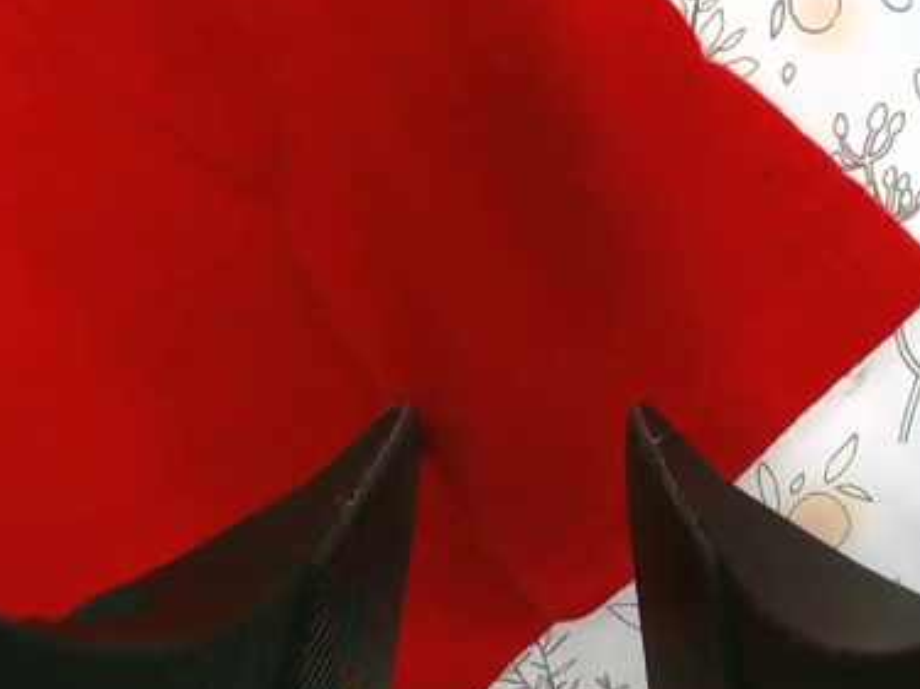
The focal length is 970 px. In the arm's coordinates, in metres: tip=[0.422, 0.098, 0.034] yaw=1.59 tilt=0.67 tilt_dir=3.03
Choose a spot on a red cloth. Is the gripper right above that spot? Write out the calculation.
Red cloth: pixel (209, 116)
Where the gripper would land: (511, 392)
Gap right in the image ≈ -0.047 m
Gap up in the image ≈ 0.047 m
Image right, in the arm's axes = (cos(yaw), sin(yaw)) = (cos(1.59), sin(1.59)) = (-0.019, 1.000)
Image up, in the arm's axes = (-sin(yaw), cos(yaw)) = (-1.000, -0.019)
Move = gap right × image right + gap up × image up = -0.047 × (-0.019, 1.000) + 0.047 × (-1.000, -0.019) = (-0.046, -0.048) m
New position = tip + move = (0.422, 0.098) + (-0.046, -0.048) = (0.376, 0.050) m
Distance to move = √((-0.046)² + (-0.048)²) = 0.066 m
Lined up (within 0.02 m)? 0.066 ≥ 0.02, so no
